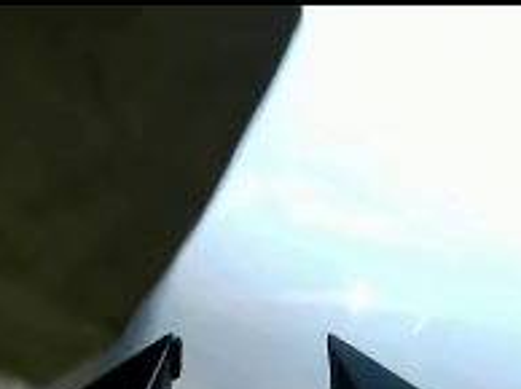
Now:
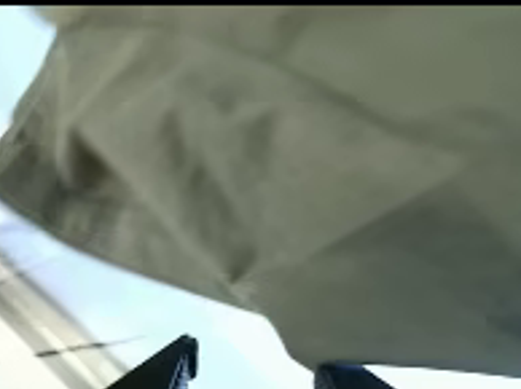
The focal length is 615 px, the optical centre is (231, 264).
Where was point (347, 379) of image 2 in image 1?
on the gripper
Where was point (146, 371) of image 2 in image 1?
on the gripper
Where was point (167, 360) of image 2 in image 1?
on the gripper
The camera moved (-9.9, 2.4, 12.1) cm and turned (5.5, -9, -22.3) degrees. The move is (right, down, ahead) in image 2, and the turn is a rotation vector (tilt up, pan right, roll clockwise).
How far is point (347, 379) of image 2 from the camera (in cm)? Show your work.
In image 1: it moves with the camera, so can't triangulate
Depth by eye ≈ 13.5 cm
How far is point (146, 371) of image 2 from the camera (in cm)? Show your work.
In image 1: it moves with the camera, so can't triangulate
Depth by eye ≈ 13.8 cm
